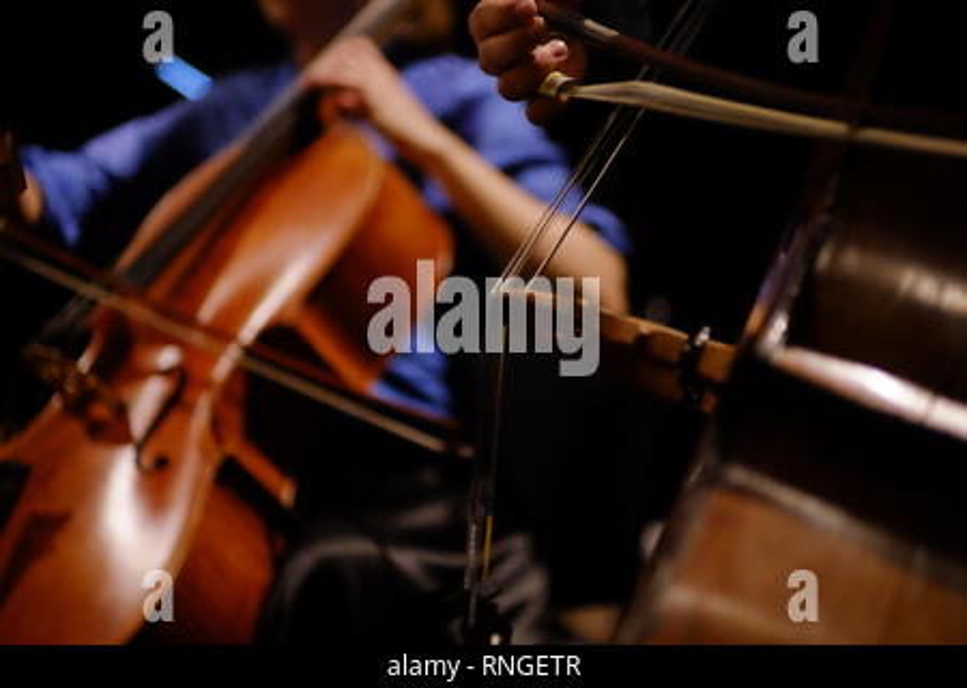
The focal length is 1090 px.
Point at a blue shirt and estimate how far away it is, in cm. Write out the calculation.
Position in the image: (222, 117)
Endpoints: (24, 160), (617, 220)
Size in the image = sqrt((617 - 24)**2 + (220 - 160)**2) = 596 px
Actual size ~ 68.0 cm
Distance from the camera = focal length * actual size / size in the image = 1090 * 68.0 / 596 = 124.4 cm
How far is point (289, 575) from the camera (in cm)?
91.2
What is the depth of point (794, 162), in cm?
102.6
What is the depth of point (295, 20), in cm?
131.4
